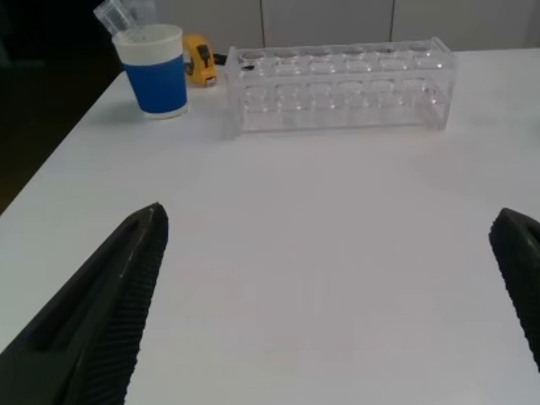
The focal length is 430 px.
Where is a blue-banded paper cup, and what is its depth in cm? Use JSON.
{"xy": [149, 50], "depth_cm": 46.0}
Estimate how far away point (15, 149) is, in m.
2.065
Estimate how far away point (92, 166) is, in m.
0.436
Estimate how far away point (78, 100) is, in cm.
245.1
